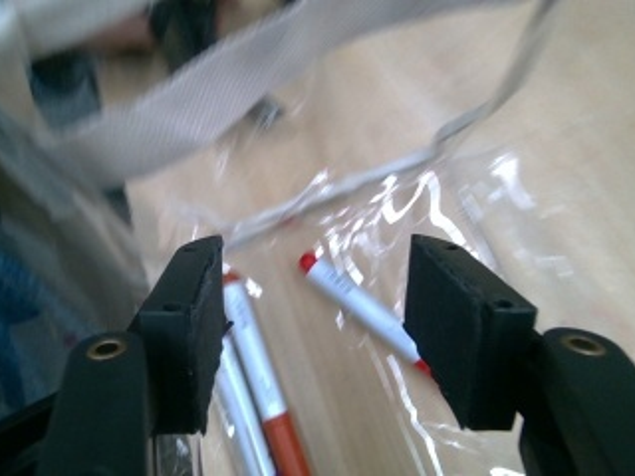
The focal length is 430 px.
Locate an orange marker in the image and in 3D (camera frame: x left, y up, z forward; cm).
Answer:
[266, 395], at (2.9, -8.9, 24.1)

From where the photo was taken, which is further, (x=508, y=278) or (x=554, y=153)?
(x=554, y=153)

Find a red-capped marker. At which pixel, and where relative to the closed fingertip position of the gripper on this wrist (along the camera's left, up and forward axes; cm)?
(360,306), offset (-2.6, -3.4, 14.5)

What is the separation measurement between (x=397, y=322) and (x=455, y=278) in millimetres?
182

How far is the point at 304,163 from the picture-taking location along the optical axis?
0.30m

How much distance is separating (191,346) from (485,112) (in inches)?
11.88

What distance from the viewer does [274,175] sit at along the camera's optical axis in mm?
297

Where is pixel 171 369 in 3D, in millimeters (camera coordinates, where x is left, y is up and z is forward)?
(24, -22, 70)

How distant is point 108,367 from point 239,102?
110mm

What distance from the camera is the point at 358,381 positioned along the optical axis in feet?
0.84

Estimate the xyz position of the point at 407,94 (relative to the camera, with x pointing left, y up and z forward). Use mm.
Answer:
(-65, 105, 320)

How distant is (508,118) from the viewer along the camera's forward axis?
1.032 feet

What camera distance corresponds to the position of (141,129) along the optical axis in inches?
4.86

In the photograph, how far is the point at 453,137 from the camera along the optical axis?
0.31 meters

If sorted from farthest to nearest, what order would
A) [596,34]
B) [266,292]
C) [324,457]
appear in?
[596,34], [266,292], [324,457]

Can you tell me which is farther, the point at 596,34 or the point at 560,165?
the point at 596,34

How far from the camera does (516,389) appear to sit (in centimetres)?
7.5

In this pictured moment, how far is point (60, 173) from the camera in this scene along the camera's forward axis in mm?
116

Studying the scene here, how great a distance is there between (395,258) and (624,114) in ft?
0.63
